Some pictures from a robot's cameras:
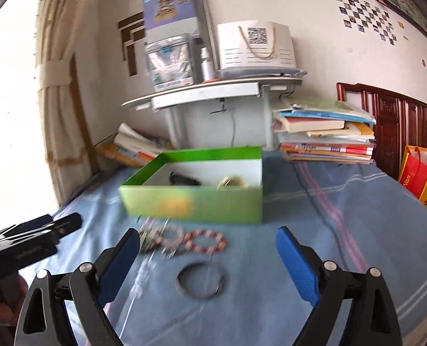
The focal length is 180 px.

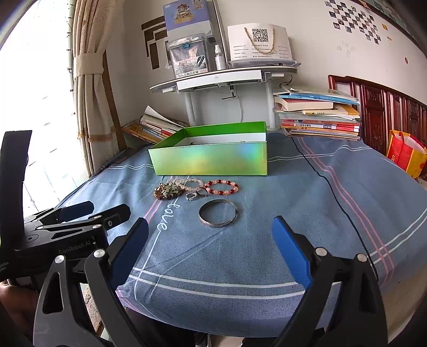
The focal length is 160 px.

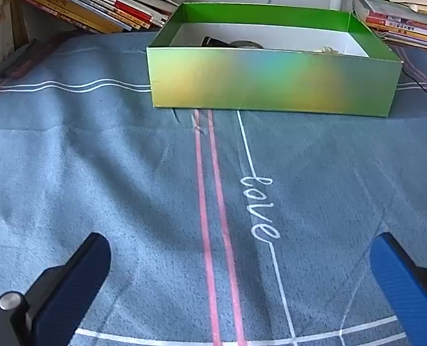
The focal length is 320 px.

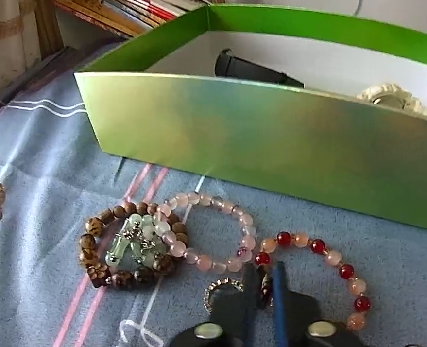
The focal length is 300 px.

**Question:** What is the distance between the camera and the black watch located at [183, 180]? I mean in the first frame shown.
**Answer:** 44 centimeters

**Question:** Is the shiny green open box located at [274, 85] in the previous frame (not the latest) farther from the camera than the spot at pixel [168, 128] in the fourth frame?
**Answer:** yes

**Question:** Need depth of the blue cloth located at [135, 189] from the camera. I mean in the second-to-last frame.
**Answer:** 26 centimeters

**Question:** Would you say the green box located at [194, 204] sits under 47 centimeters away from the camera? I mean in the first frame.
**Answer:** yes

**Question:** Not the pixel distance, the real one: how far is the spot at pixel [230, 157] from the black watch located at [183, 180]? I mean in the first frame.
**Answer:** 13 centimeters

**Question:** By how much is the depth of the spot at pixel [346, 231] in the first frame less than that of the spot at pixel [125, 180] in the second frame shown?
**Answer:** 19 centimeters

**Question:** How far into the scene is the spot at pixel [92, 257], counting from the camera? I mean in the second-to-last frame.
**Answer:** 9 centimeters

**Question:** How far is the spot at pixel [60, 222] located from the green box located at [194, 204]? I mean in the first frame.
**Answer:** 21 centimeters

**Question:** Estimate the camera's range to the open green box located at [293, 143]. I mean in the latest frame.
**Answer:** 15 centimeters

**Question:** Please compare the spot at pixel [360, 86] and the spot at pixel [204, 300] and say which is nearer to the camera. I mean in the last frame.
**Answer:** the spot at pixel [204, 300]

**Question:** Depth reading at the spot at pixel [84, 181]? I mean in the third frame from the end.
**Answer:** 51 centimeters

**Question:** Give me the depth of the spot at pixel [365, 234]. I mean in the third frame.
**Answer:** 22 centimeters

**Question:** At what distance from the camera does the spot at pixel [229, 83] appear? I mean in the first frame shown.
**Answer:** 36 centimeters

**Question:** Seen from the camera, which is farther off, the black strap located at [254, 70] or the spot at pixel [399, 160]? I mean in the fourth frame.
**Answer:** the black strap located at [254, 70]

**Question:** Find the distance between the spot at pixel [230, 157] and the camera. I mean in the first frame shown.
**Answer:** 46 centimeters

